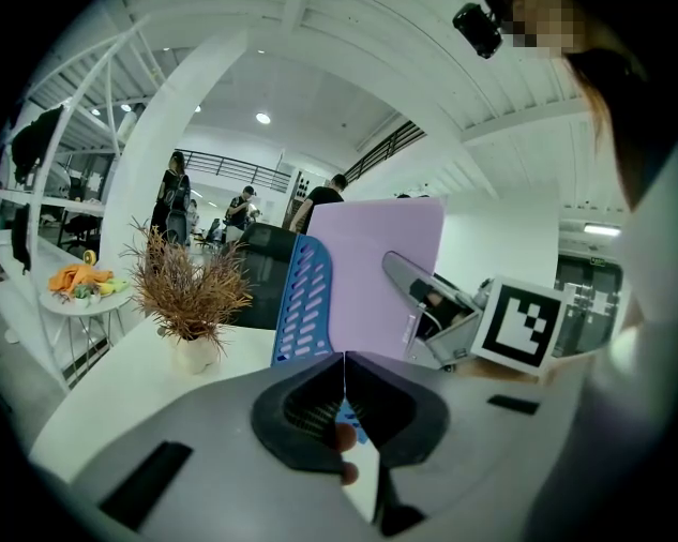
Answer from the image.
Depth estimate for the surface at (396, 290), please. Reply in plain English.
Seen from the camera, the surface at (396, 290) lies at a depth of 19 centimeters.
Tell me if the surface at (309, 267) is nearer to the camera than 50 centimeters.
Yep.
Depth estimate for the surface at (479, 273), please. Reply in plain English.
From the lens, the surface at (479, 273) is about 200 centimeters away.
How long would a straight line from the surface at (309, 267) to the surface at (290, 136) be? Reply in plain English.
As the crow flies, the surface at (309, 267) to the surface at (290, 136) is 757 centimeters.
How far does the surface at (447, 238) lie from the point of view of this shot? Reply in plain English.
The surface at (447, 238) lies at roughly 260 centimeters from the camera.
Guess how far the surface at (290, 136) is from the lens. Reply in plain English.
The camera sees the surface at (290, 136) at a depth of 526 centimeters.
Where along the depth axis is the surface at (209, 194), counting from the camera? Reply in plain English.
From the viewpoint of this photo, the surface at (209, 194) is 513 centimeters away.
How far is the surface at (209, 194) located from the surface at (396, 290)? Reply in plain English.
Straight-line distance, the surface at (209, 194) to the surface at (396, 290): 786 centimeters.
